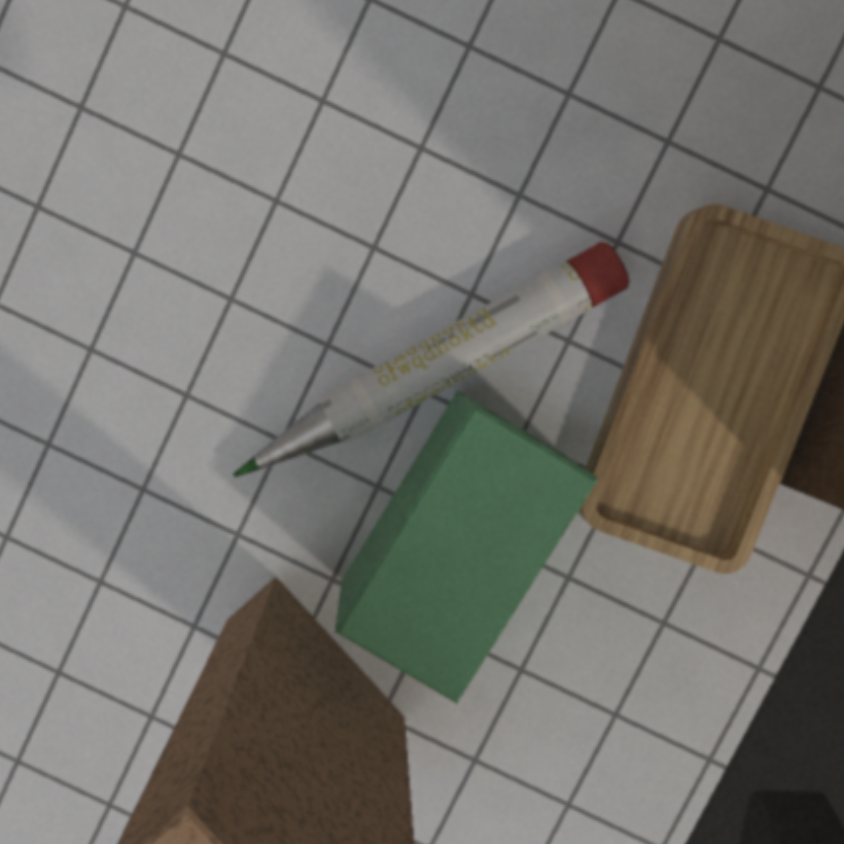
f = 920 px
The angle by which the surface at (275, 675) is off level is 90°.
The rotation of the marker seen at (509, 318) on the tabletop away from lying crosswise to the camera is 29°.
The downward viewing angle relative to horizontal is 83°.
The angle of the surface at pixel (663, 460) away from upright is 90°.
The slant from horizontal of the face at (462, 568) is 0°.
